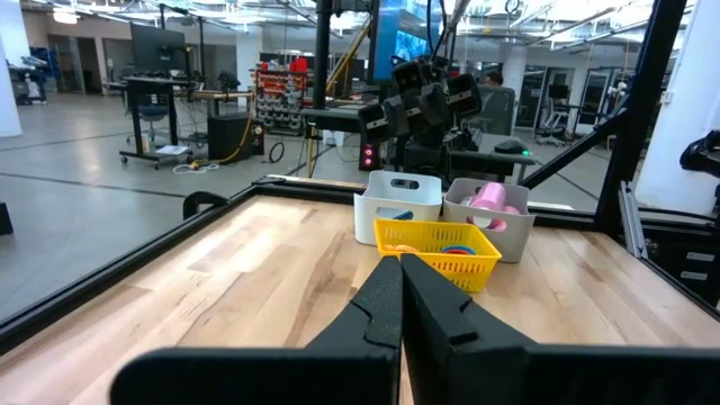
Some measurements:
Query: Where along the depth axis is point (205, 53), counting from the camera, in m? Tell me briefly.
Result: Approximately 4.45 metres.
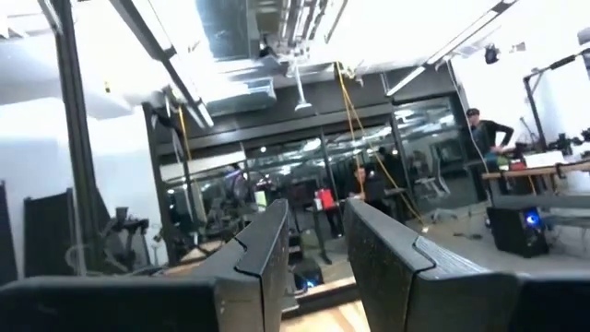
Query: Where along the depth axis is point (497, 96), counting from the camera, in m? Tell me briefly.
Result: Approximately 4.44 metres.
